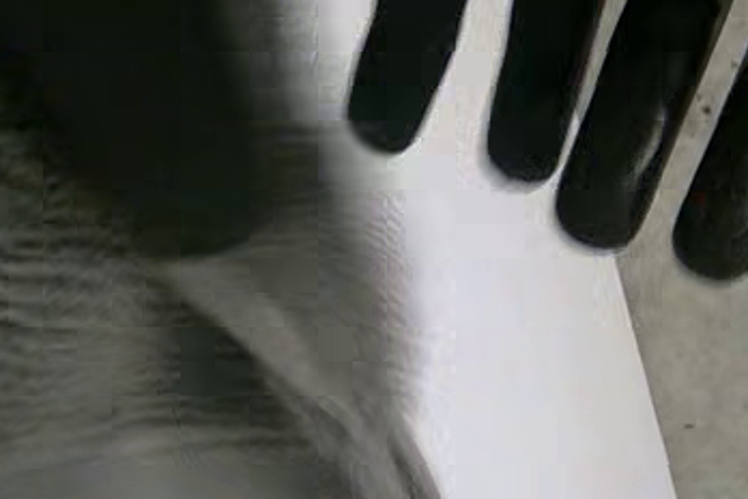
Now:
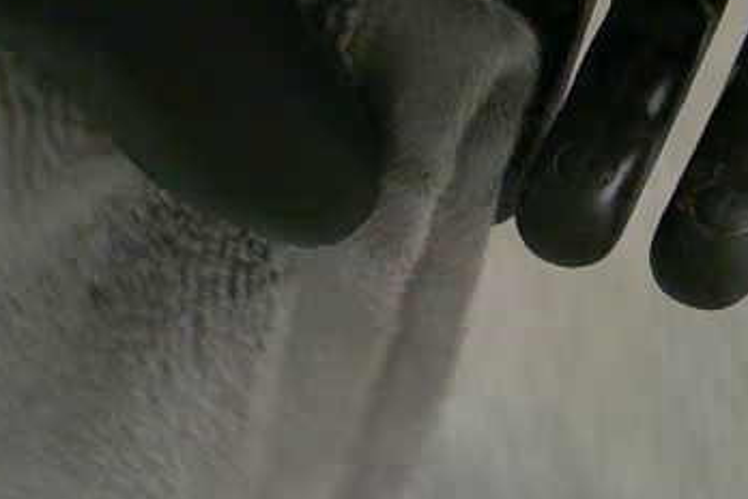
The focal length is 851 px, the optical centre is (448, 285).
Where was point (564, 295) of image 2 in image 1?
out of view
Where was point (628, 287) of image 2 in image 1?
out of view
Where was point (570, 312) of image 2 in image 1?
out of view
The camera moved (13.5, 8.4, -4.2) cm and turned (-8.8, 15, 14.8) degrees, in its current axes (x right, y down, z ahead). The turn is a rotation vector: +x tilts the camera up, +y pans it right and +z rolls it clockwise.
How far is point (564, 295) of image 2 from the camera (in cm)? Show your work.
Same point in image 1: out of view, so can't triangulate
Estimated depth ~ 61.9 cm
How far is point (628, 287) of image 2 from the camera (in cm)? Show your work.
Same point in image 1: out of view, so can't triangulate
Estimated depth ~ 61.2 cm
